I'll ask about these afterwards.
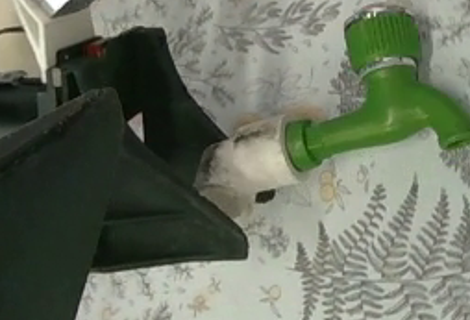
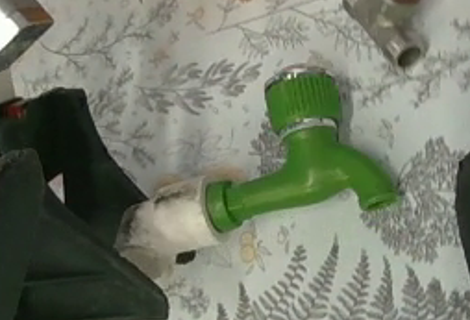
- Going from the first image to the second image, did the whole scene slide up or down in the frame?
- down
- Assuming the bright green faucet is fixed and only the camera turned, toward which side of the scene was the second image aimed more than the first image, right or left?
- right
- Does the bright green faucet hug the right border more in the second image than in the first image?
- no
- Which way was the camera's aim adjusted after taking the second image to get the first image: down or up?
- down
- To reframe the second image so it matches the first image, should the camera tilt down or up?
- down
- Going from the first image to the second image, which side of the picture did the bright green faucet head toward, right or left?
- left
